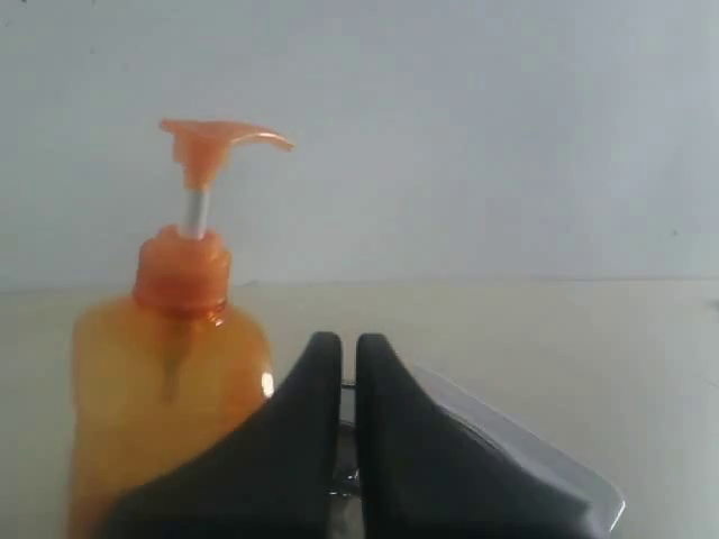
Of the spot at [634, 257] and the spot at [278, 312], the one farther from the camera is the spot at [634, 257].
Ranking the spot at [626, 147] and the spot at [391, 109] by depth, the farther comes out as the spot at [626, 147].
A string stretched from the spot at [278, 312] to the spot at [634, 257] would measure 0.779 m.
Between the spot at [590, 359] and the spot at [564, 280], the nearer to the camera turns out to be the spot at [590, 359].
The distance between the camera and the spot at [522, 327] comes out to 0.869 m.
